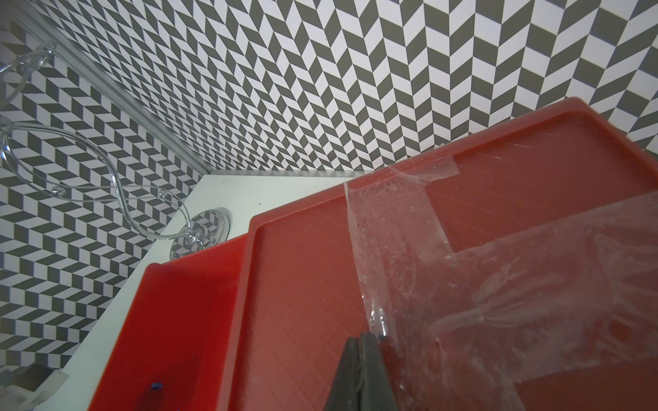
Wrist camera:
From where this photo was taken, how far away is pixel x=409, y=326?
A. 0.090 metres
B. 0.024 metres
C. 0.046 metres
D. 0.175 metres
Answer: A
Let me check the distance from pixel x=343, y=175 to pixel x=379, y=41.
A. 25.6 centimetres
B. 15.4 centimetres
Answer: A
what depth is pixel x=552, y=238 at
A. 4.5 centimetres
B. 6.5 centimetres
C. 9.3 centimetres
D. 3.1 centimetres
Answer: C
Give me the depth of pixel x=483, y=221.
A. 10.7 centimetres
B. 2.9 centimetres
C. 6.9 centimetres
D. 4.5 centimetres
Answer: A
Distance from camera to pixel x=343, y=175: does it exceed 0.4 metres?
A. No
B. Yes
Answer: B
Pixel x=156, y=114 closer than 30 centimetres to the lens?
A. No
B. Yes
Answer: A
